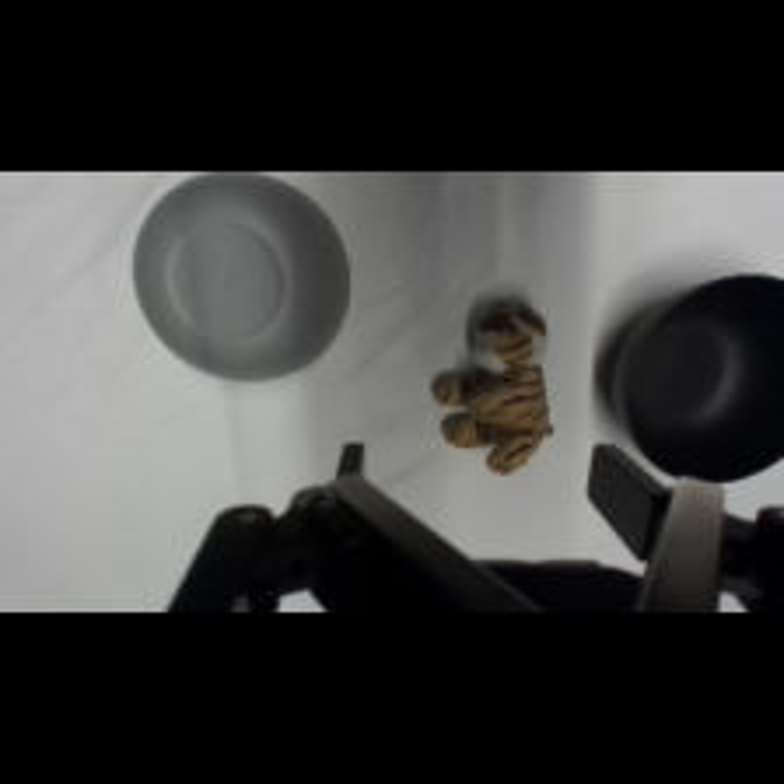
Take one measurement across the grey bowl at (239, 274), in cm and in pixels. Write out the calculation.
True span ≈ 15.9 cm
Edges: (134, 278), (348, 278)
Span in the image = 348 - 134 = 214 px
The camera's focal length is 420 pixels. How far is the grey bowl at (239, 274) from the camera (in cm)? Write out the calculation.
Depth = focal length * true span / span in the image = 420 * 15.9 / 214 = 31.2 cm
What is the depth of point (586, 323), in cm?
39.4
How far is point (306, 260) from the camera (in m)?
0.325
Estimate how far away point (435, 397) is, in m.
0.391
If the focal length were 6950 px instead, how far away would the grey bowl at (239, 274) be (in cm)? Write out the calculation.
Depth = focal length * true span / span in the image = 6950 * 15.9 / 214 = 516.4 cm
